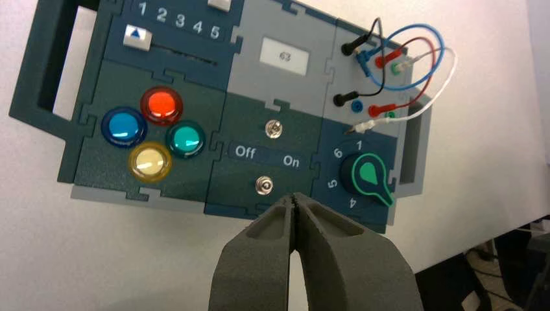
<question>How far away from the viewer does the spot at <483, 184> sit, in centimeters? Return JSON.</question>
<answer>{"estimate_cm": 49.7}</answer>
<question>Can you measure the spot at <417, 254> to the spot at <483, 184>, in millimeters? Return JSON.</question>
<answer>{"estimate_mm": 190}</answer>
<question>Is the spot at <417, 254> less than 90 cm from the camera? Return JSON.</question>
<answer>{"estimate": true}</answer>
